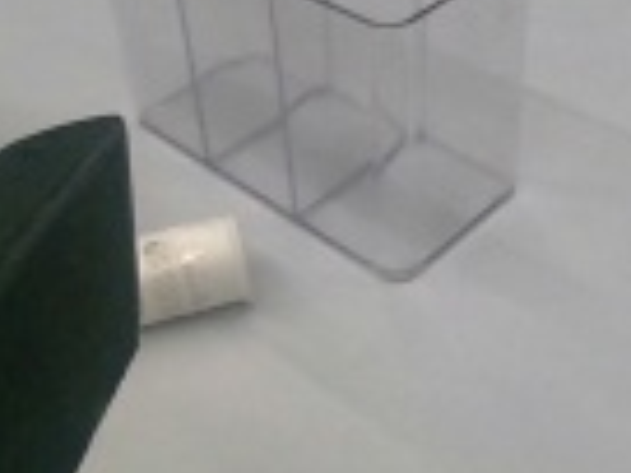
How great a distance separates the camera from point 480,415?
0.844 feet

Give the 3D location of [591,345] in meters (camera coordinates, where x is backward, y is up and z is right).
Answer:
(-0.271, -0.029, 0.074)

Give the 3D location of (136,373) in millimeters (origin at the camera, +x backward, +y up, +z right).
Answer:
(-276, -35, -46)

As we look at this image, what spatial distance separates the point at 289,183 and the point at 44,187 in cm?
22.0

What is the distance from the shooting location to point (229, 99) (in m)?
0.299

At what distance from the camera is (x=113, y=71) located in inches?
15.14

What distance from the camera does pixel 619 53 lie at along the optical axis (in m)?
0.374

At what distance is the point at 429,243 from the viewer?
0.295 m

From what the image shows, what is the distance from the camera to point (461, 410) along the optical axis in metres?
0.259

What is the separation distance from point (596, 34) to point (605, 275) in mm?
133

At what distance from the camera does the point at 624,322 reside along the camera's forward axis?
276 millimetres

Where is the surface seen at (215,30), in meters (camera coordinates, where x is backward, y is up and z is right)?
(-0.284, 0.059, -0.028)

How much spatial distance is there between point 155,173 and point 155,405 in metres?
0.097

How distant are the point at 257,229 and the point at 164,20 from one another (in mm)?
69

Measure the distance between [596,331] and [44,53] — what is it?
0.793 feet

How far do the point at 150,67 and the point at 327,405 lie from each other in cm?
12.8

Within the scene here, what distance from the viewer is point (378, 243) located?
290 millimetres

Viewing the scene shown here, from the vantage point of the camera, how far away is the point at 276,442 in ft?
0.840
